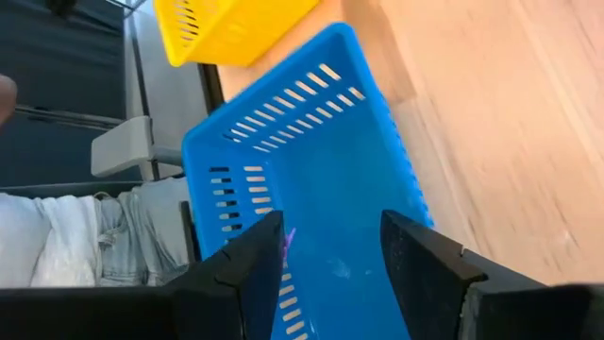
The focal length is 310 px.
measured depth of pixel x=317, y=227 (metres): 0.186
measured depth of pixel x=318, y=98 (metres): 0.156
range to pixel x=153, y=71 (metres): 1.921
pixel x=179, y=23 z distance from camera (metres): 0.198
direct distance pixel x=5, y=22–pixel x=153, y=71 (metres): 0.711
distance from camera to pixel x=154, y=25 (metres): 1.934
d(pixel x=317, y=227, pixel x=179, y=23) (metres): 0.159
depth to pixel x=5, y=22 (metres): 1.601
